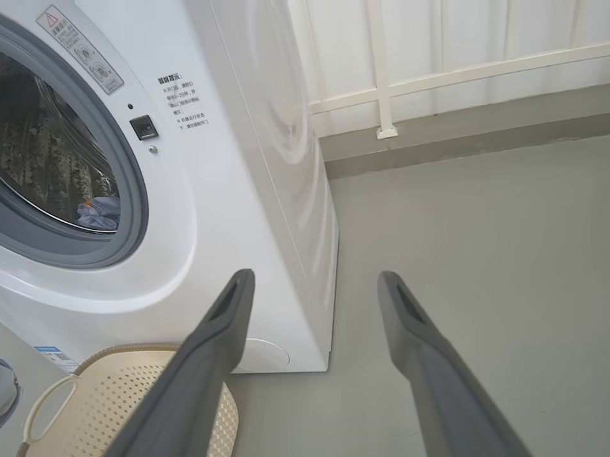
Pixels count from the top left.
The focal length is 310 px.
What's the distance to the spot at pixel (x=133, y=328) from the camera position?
approximately 49.3 cm
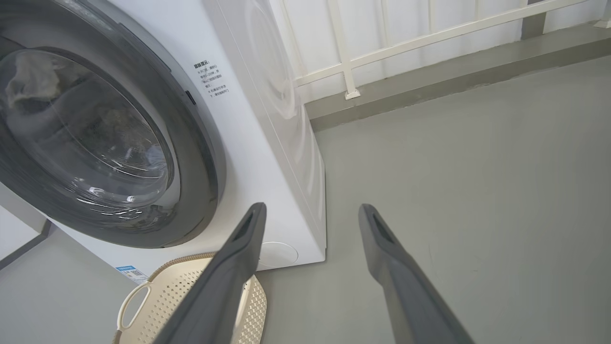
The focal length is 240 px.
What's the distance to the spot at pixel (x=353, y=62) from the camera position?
approximately 99.9 cm
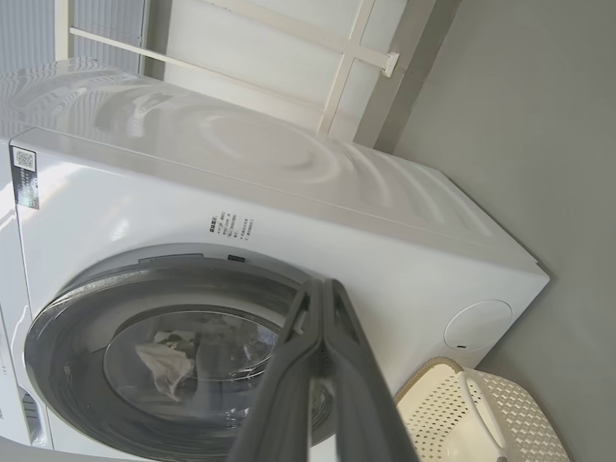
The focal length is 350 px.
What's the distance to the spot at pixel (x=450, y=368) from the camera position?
approximately 53.4 cm
